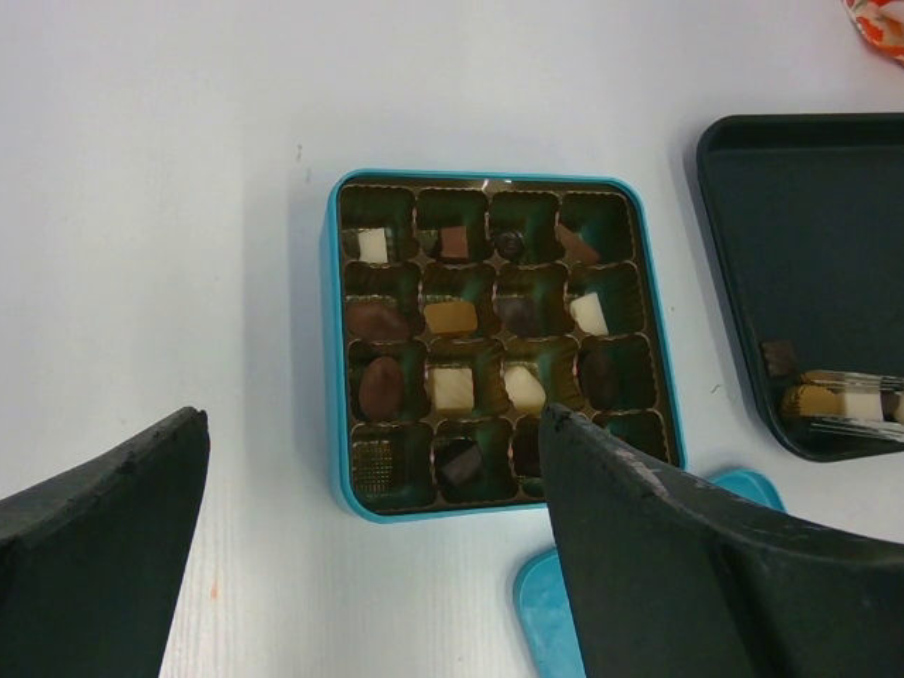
What's the straight-line gap from fingertip to the dark chocolate at (380, 391)? A rough figure will do. Tell me briefly.

Approximately 18 cm.

